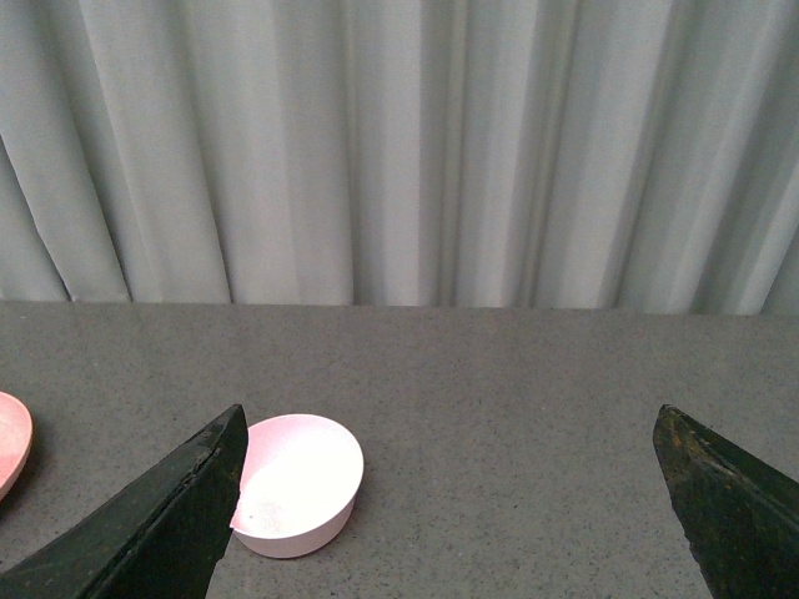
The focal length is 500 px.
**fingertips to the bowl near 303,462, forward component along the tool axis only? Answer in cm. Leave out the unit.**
24.5

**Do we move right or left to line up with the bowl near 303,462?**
left

